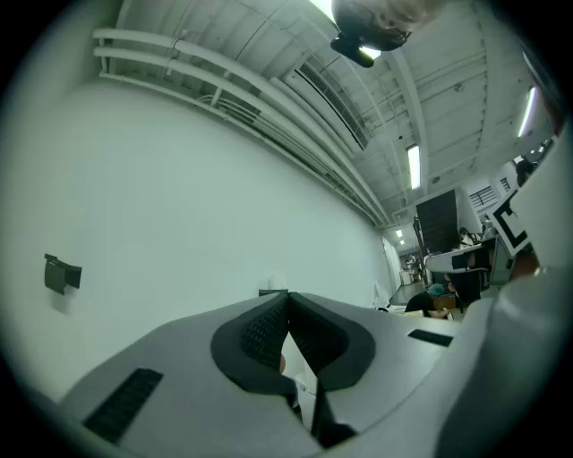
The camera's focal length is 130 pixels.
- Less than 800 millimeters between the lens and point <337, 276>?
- No.
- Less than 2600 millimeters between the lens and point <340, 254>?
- Yes.
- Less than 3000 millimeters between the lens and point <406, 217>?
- No.
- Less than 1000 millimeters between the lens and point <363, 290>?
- No.
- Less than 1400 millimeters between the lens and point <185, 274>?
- Yes.
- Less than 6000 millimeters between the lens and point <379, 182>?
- Yes.
